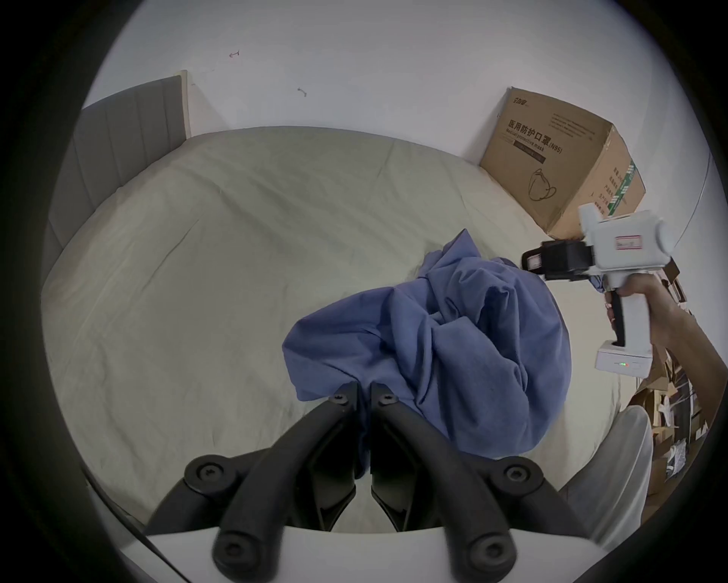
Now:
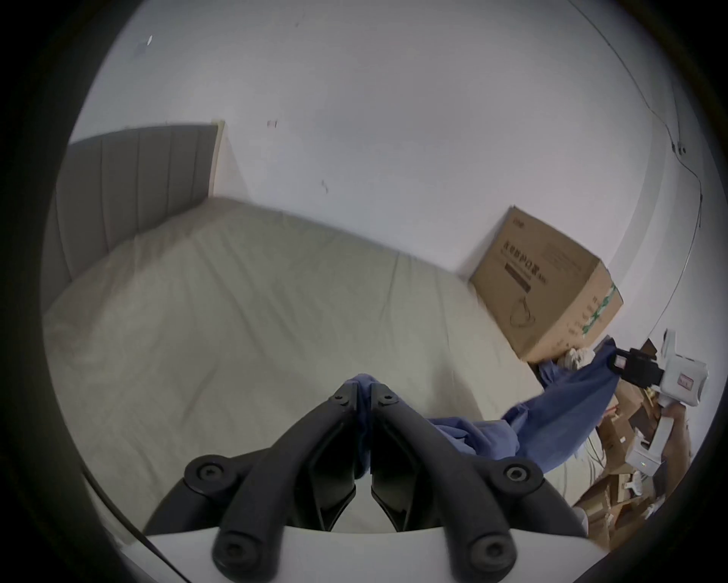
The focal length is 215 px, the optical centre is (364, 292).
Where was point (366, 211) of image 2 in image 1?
[351, 105]
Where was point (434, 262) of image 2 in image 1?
[437, 148]
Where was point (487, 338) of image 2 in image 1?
[506, 207]
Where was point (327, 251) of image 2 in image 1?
[313, 140]
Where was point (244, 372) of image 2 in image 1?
[216, 233]
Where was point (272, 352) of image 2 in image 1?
[248, 211]
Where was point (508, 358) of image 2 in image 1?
[534, 229]
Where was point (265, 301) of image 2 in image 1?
[244, 178]
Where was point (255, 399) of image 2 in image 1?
[224, 253]
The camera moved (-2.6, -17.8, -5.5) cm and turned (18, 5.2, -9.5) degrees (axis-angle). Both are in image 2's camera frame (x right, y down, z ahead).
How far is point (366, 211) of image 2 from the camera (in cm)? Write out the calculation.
In image 1: (351, 105)
Lens distortion: too large to triangulate
Depth ~ 97.6 cm
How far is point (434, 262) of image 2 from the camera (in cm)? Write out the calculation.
In image 1: (437, 148)
Lens distortion: too large to triangulate
Depth ~ 113.6 cm
